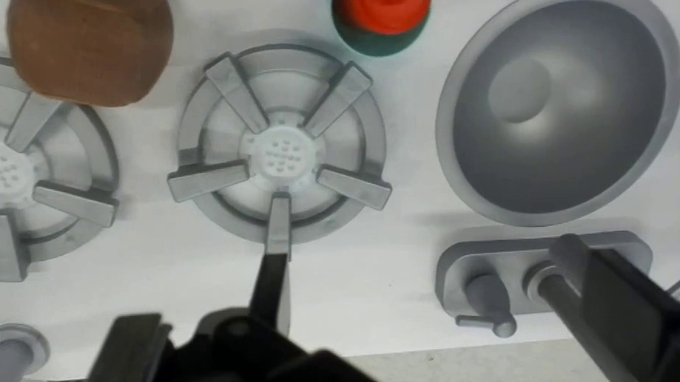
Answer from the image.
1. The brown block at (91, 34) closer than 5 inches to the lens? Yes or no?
no
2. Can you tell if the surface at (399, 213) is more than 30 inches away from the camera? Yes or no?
no
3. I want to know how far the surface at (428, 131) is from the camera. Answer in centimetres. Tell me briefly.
Seen from the camera, the surface at (428, 131) lies at a depth of 37 centimetres.
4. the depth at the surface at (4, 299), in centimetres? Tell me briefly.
Along the camera's viewing axis, the surface at (4, 299) is 38 centimetres out.
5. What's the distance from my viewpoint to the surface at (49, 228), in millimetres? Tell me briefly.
The surface at (49, 228) is at a depth of 359 millimetres.
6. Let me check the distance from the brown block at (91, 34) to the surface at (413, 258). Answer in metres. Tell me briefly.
The straight-line distance between the brown block at (91, 34) and the surface at (413, 258) is 0.26 metres.
